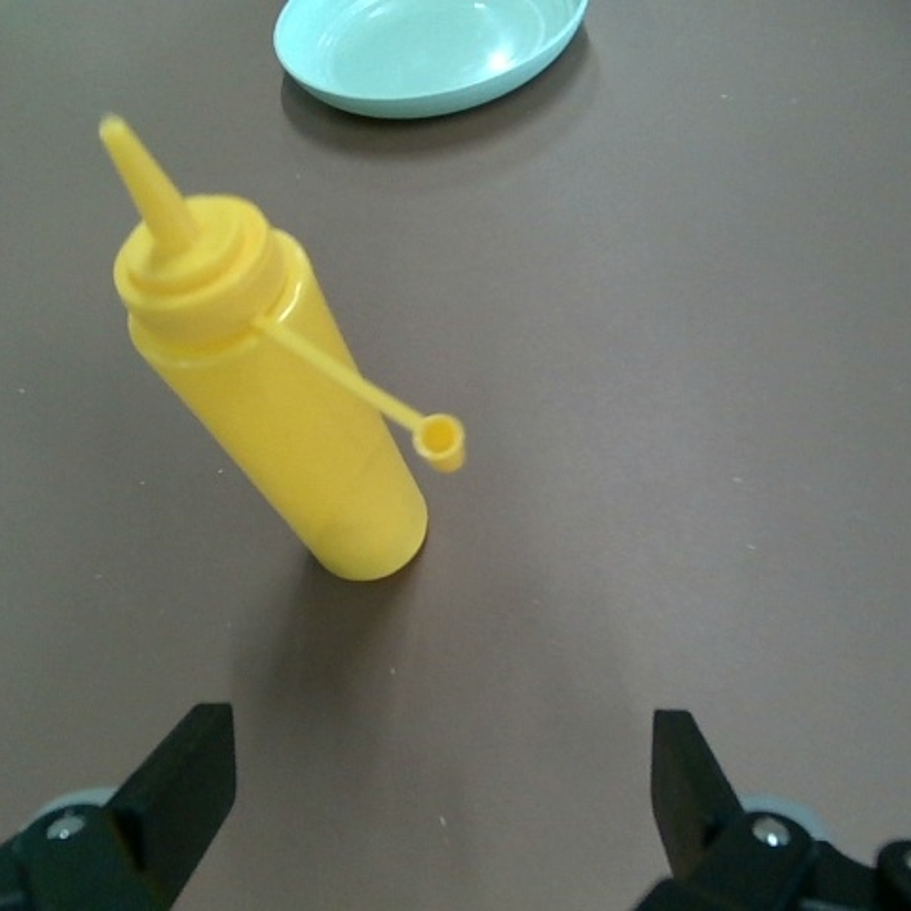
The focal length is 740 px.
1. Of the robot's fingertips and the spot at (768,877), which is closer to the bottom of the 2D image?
The spot at (768,877).
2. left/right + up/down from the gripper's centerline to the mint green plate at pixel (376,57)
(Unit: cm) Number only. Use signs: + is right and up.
-6.3, 27.7
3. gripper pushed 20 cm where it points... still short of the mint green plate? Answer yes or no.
Yes.
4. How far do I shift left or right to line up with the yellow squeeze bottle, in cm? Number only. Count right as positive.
-4.9
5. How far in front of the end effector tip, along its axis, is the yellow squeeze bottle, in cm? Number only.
1.4
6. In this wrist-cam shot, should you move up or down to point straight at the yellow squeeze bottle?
up
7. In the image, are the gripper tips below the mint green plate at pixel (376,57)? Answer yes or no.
Yes.
